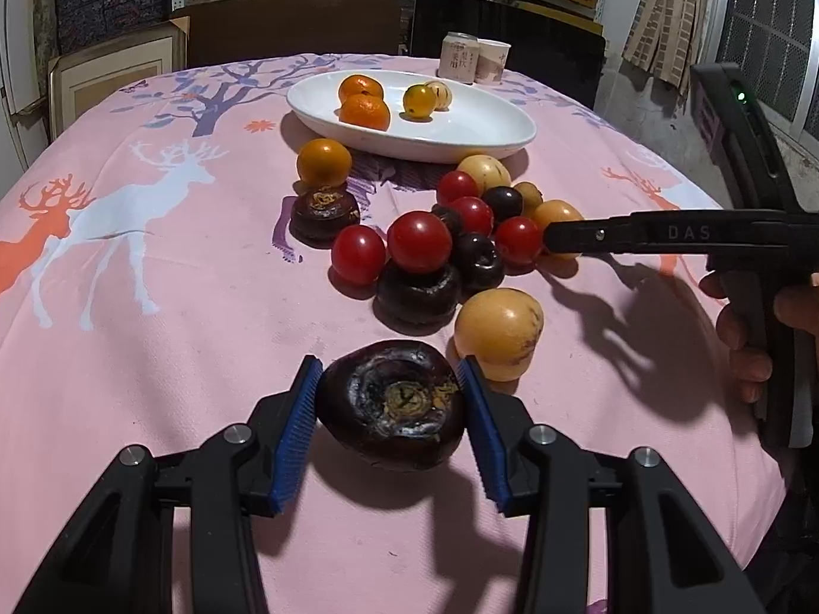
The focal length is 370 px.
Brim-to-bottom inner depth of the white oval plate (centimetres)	3.1 centimetres
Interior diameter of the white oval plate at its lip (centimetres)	24.6 centimetres
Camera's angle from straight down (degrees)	43 degrees
